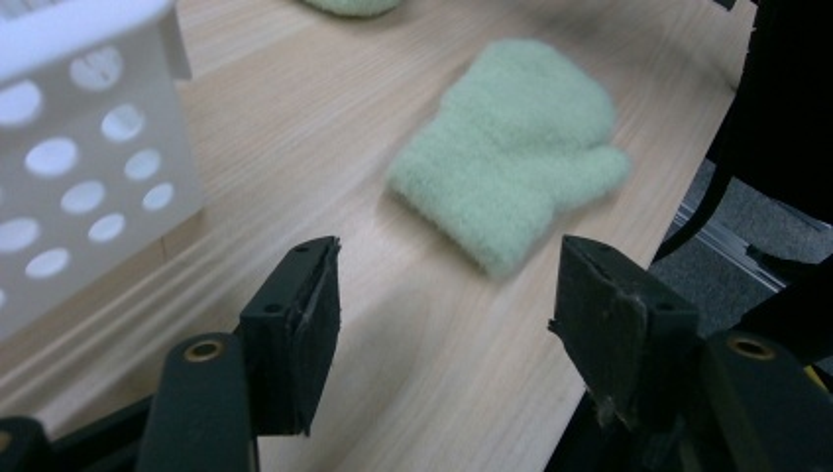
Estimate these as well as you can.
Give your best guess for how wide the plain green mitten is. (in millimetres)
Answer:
69mm.
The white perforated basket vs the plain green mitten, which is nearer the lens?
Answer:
The white perforated basket.
